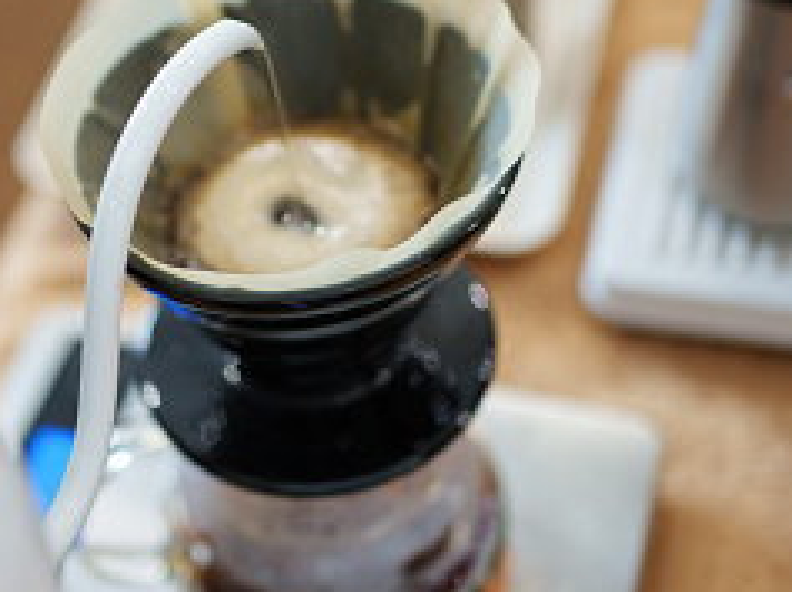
Camera distance of the point at (576, 342)? [centimetres] A rough figure will do. Don't use digits. seventy-three centimetres
How far off is the paper coffee filter @ (322, 75) from the black dripper base @ (322, 392)? [centimetres] A rough figure will do. Don't use digits. eight centimetres
Please give distance of the point at (289, 15) from the point at (576, 342). [centimetres] A rough figure will do. Don't use digits. nineteen centimetres
Let me know the depth of the black dripper base. [centimetres] A rough figure will do. Don't use digits. fifty-nine centimetres
